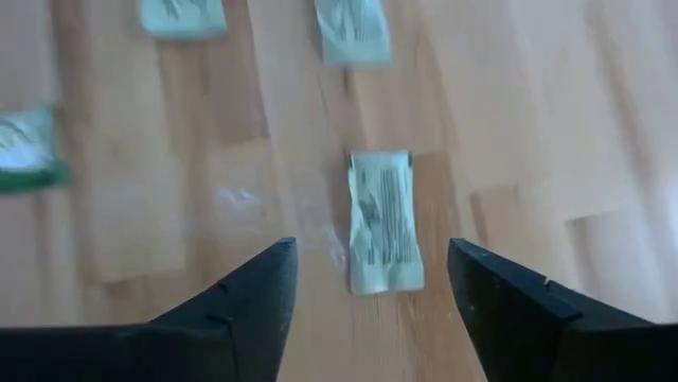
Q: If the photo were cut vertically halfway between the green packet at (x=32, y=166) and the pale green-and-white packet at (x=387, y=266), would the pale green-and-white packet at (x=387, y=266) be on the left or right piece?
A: Right.
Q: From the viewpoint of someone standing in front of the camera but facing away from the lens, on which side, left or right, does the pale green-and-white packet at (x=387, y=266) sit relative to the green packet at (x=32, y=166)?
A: Right.
